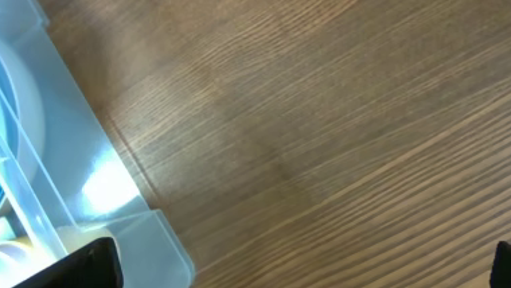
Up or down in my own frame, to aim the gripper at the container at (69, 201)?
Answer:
You'd move down.
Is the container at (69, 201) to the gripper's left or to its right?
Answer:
Should be left.
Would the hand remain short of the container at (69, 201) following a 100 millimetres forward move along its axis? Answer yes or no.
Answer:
Yes.
